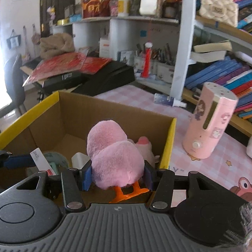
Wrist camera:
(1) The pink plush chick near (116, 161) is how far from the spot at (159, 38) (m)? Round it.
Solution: 0.81 meters.
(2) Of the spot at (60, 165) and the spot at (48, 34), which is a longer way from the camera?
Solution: The spot at (48, 34).
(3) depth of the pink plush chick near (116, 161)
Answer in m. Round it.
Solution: 0.11 meters.
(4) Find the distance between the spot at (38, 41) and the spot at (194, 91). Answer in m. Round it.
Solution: 2.41 meters.
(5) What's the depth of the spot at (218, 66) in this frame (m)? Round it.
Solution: 0.40 meters.
